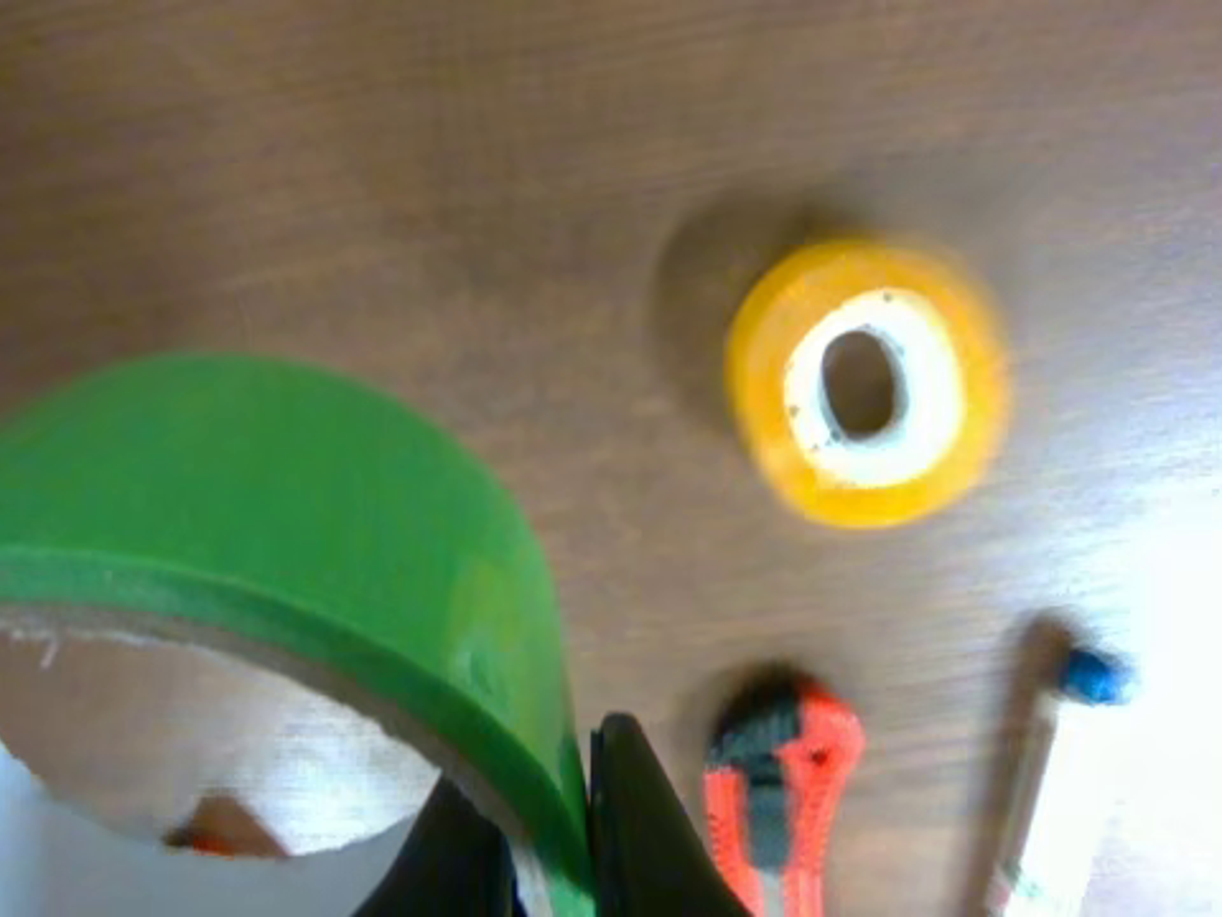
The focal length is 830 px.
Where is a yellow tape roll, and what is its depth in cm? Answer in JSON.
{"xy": [869, 467], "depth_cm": 17.2}
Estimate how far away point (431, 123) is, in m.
0.17
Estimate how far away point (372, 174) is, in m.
0.17
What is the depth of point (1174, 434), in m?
0.18
